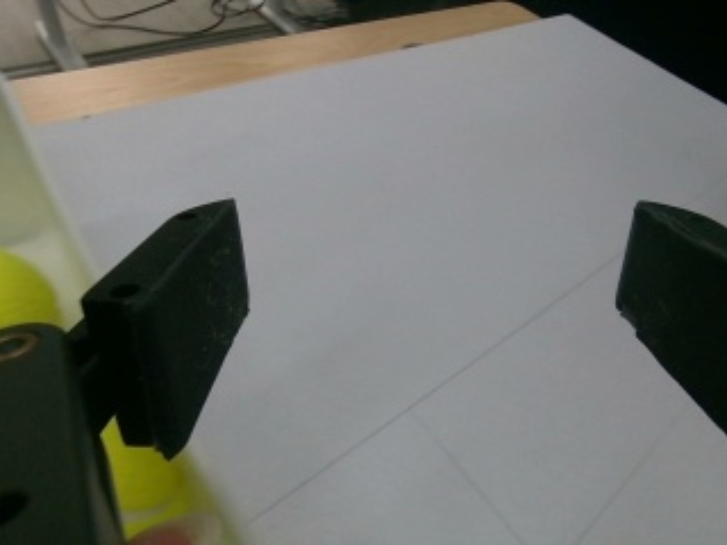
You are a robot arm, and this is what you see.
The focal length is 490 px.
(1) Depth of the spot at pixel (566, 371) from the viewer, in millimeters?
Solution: Roughly 268 millimeters from the viewpoint.
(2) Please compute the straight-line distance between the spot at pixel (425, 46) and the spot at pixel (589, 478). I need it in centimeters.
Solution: My estimate is 44.5 centimeters.
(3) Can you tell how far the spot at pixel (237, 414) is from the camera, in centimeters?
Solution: It's about 23.3 centimeters away.
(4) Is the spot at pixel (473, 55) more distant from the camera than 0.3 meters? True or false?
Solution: true
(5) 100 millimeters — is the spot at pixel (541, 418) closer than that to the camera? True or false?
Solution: false
